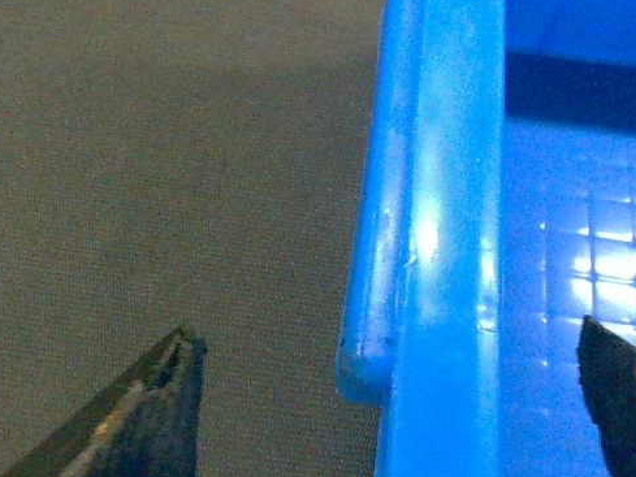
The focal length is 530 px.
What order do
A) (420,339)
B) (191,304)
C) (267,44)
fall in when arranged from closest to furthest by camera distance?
1. (420,339)
2. (191,304)
3. (267,44)

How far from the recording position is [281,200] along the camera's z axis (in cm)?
26.3

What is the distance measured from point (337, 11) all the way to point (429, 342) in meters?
0.286

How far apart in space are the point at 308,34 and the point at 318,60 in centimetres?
2.1

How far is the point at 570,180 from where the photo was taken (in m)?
0.262

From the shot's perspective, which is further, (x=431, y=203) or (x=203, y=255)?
(x=203, y=255)

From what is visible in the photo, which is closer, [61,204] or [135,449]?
[135,449]

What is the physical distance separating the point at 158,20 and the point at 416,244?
0.289 m

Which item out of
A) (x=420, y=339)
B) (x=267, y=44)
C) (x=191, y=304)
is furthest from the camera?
(x=267, y=44)

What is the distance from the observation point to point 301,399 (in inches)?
8.87

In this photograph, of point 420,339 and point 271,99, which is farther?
point 271,99

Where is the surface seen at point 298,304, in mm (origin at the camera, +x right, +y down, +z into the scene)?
(-9, 31, 242)

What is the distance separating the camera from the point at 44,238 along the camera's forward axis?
25.7 cm

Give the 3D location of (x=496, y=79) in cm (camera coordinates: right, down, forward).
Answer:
(3.1, -2.8, 8.9)

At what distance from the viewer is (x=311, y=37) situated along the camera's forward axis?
30.8 centimetres

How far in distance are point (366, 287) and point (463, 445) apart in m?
0.027

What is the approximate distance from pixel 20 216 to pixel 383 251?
0.771ft

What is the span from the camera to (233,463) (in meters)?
0.217

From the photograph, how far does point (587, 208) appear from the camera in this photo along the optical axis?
257 millimetres

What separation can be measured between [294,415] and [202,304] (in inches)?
2.56

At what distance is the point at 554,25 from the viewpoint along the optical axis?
26.5cm

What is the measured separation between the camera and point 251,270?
249 millimetres

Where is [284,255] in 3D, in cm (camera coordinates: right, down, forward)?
(-1.6, 0.8, 25.2)
